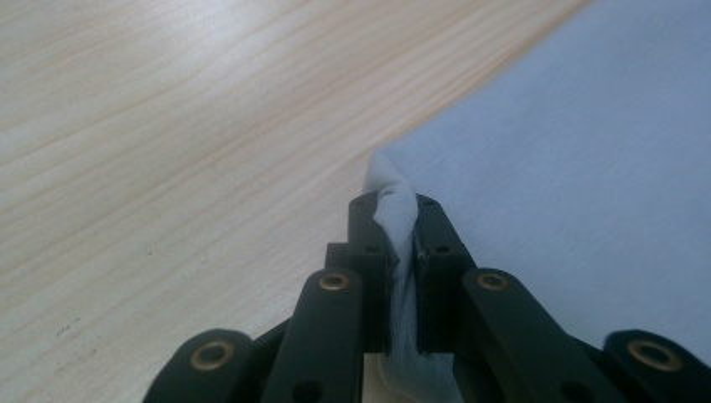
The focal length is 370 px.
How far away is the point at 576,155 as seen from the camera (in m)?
0.13

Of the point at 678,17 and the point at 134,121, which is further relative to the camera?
the point at 678,17

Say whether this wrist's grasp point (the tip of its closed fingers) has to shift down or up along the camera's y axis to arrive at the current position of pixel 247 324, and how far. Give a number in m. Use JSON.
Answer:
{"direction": "down", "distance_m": 0.029}

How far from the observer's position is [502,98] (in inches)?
5.61

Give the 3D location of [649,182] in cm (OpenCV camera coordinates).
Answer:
(10.3, -0.7, 12.7)

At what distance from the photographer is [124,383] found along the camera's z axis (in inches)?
3.93

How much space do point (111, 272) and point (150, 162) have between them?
0.04 m

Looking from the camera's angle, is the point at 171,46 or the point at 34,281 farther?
the point at 171,46

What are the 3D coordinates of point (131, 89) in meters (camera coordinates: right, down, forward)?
(-0.087, -0.044, 0.141)

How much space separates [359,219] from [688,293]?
0.307ft

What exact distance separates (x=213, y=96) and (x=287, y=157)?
40 millimetres

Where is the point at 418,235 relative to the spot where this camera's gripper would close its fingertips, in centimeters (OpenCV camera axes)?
(0.5, 0.1, -2.7)

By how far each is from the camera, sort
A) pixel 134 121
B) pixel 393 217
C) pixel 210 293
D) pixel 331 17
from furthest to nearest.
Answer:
1. pixel 331 17
2. pixel 134 121
3. pixel 210 293
4. pixel 393 217

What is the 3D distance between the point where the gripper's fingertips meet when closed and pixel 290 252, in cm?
3.2

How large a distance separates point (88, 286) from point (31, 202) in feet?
0.12

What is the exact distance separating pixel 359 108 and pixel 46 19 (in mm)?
138

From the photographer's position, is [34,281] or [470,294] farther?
[34,281]

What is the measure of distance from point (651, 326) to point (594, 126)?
80mm

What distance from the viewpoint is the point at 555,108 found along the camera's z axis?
0.14m

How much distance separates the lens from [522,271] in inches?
3.97

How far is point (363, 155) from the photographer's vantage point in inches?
5.34

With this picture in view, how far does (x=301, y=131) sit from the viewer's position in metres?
0.14

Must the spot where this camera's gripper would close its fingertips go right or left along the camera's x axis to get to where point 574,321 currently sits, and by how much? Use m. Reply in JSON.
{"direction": "right", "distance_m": 0.047}

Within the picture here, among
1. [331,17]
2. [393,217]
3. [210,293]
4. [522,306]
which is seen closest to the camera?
[522,306]

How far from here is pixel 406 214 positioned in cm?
9.3

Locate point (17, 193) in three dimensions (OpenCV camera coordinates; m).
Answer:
(-0.112, -0.003, 0.120)

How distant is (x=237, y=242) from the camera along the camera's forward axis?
11.8 cm
